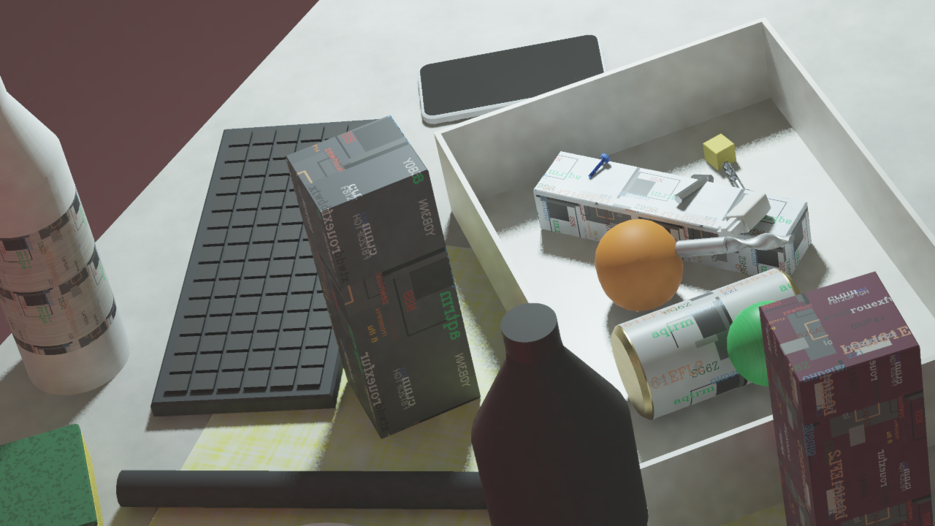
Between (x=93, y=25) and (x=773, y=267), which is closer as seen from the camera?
(x=773, y=267)

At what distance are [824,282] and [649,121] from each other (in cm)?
21.1

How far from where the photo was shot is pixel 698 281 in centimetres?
183.8

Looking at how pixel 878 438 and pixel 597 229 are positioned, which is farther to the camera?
pixel 597 229

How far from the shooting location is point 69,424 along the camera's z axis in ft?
6.045

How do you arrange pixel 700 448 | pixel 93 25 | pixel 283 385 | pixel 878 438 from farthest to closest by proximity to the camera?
pixel 93 25, pixel 283 385, pixel 700 448, pixel 878 438

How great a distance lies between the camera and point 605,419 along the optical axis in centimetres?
140.7

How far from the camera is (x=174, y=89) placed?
332.6 cm

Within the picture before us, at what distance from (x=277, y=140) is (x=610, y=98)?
267 millimetres

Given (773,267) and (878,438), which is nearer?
(878,438)

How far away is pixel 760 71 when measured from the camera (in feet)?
6.416

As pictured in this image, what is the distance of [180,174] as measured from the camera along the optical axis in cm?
203.1

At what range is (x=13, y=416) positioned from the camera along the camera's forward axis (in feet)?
6.097

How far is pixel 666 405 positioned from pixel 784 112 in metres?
0.331

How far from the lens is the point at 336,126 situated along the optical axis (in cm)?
201.4

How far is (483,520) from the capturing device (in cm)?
170.8

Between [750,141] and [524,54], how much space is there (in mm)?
215

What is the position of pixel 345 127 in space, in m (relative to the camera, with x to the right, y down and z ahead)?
(-0.093, -0.104, 2.012)

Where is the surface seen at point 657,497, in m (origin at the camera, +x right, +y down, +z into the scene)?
(0.118, 0.146, 1.636)

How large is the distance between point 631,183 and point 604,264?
0.313ft

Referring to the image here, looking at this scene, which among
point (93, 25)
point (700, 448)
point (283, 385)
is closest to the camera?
point (700, 448)

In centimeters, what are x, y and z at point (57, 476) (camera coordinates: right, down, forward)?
(-27.3, 14.2, 175.4)

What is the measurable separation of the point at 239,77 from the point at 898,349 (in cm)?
194.3
